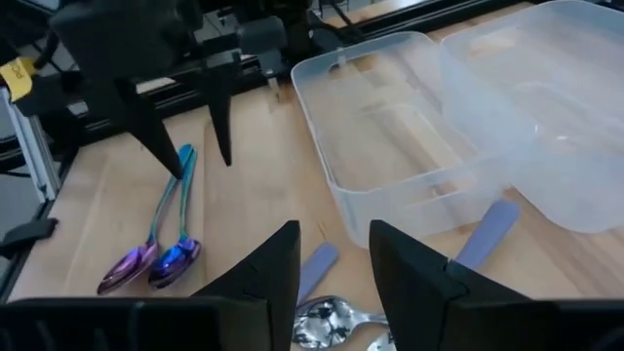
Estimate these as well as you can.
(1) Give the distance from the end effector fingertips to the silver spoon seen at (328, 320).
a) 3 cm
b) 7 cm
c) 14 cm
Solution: c
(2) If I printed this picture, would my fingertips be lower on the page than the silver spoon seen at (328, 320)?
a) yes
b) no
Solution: b
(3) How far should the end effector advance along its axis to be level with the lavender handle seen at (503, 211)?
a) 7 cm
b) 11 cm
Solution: b
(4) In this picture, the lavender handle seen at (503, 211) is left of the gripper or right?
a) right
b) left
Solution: a
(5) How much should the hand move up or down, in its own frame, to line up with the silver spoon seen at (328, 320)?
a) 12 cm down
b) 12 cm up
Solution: a
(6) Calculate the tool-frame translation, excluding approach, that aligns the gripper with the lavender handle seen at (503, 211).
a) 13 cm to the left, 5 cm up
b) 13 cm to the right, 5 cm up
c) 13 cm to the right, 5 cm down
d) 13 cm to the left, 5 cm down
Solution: c
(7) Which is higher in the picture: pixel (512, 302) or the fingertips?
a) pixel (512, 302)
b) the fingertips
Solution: b
